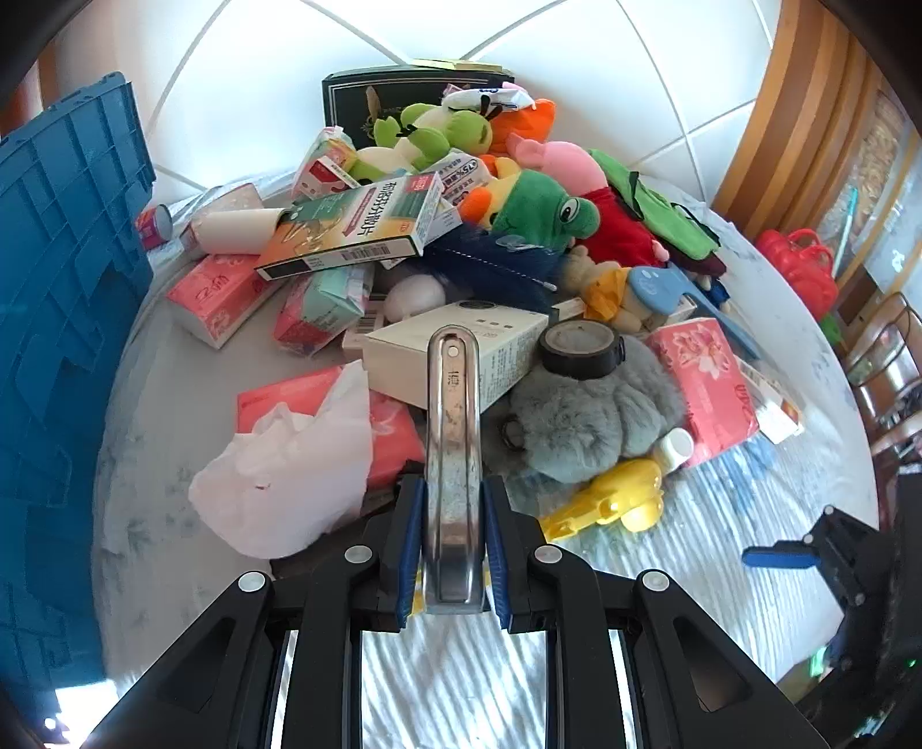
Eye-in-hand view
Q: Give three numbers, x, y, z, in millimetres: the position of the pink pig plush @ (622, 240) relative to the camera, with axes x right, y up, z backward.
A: 163, 149, -296
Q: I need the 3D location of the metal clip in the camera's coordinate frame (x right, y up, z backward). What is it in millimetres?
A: 0, -47, -105
